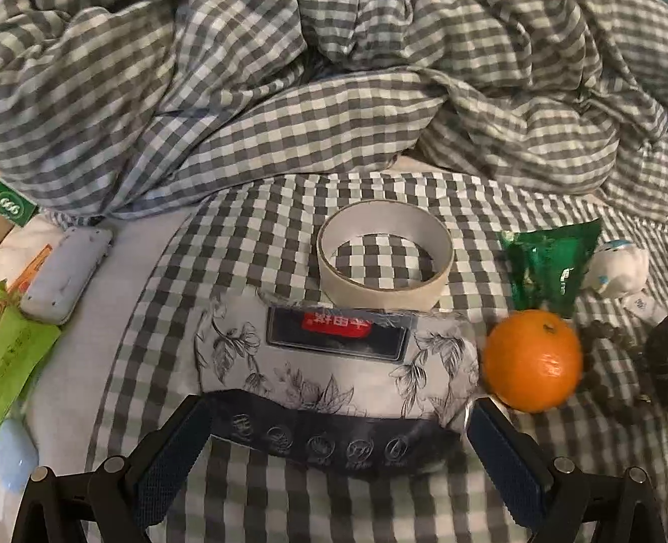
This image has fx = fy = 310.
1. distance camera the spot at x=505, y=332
13.1 cm
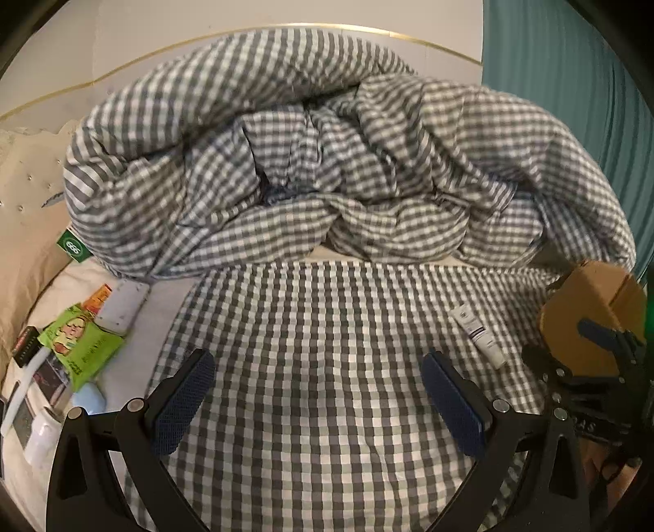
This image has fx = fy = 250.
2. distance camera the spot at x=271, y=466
18.4 cm
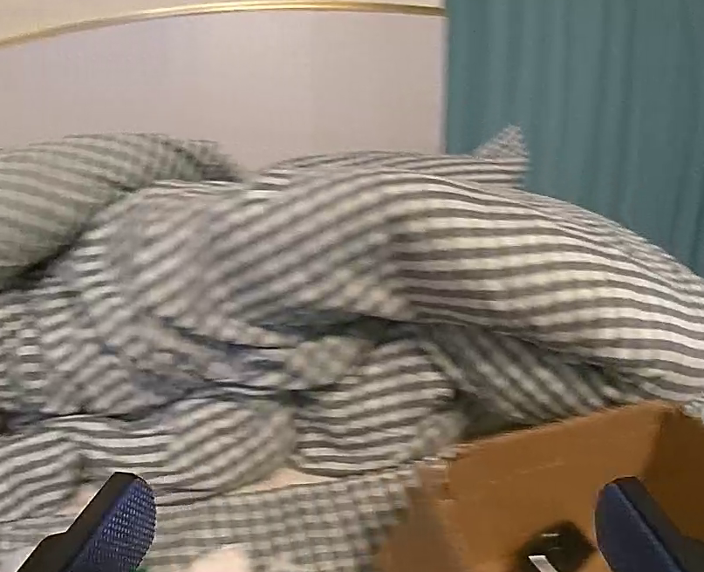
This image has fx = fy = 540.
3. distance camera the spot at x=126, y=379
51.7 cm
